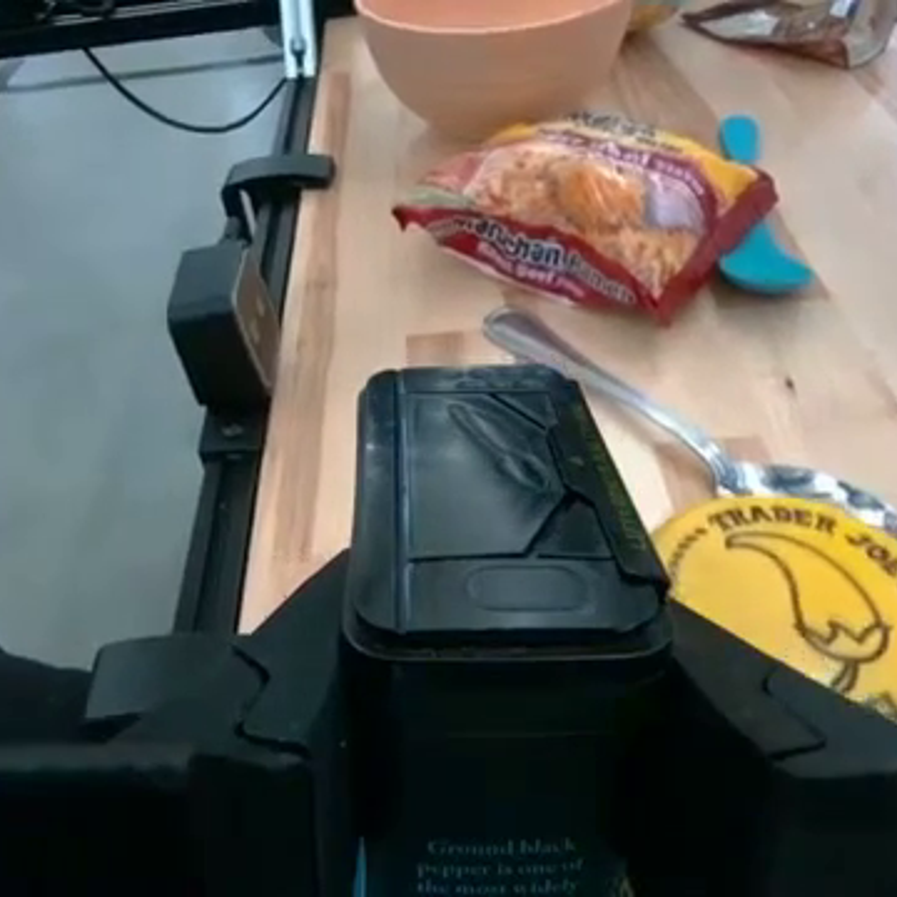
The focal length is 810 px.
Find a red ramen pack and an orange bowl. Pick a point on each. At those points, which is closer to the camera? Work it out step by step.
Red ramen pack: pixel (579, 205), depth ≈ 32.0 cm
Orange bowl: pixel (487, 51), depth ≈ 38.0 cm
Depths: 32.0 < 38.0
Closer: red ramen pack
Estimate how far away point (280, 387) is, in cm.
32.9
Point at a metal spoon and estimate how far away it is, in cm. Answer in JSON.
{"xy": [644, 409], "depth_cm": 28.8}
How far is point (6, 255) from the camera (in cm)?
211.6
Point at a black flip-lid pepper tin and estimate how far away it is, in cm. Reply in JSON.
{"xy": [499, 539], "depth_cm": 8.2}
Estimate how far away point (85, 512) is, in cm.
145.3
